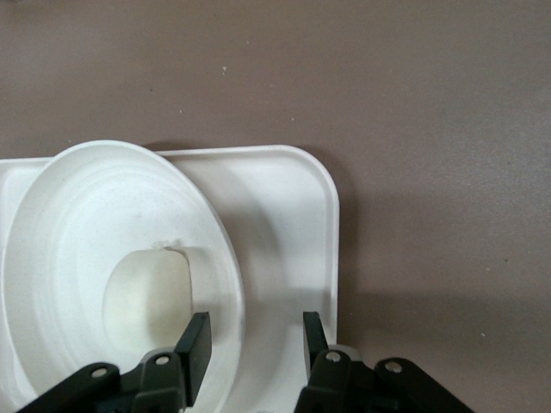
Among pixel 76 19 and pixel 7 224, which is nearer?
pixel 76 19

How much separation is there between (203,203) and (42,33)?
0.210 m

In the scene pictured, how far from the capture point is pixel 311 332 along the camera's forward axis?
5.38 inches

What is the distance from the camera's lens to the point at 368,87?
0.174 metres

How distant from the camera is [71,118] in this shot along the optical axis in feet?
0.824

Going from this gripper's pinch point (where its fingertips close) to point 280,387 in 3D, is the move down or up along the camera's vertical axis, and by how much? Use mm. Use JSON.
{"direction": "down", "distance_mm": 43}

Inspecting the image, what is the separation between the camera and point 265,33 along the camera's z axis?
0.195 m

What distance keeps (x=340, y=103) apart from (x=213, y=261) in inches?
4.47

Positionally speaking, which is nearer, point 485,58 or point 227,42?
point 485,58

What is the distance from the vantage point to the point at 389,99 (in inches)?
6.72

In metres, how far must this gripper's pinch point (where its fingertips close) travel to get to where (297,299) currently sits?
0.031

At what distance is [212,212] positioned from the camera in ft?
0.612

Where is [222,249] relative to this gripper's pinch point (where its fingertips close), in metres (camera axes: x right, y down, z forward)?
(-0.021, -0.036, 0.026)

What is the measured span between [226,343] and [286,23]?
0.188 m

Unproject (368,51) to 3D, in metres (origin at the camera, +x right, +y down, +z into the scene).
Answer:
(0.048, -0.083, 0.174)

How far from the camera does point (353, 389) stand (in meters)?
0.104

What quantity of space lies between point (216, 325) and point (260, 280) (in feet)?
0.121

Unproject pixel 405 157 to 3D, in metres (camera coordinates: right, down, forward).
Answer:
(0.065, -0.026, 0.169)

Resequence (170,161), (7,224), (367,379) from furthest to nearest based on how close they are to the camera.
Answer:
1. (7,224)
2. (170,161)
3. (367,379)

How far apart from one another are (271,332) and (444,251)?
0.337 feet

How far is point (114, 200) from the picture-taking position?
0.206 meters

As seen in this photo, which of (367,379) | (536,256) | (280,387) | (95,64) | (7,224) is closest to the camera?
(367,379)

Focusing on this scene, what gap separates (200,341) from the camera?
5.53 inches

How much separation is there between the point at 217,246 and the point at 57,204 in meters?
0.113

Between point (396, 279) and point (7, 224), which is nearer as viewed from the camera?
point (396, 279)

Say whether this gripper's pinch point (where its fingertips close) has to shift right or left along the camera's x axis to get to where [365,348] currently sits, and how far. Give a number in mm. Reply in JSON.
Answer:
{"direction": "right", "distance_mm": 58}

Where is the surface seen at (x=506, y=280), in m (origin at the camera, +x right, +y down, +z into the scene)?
(0.107, 0.034, 0.154)
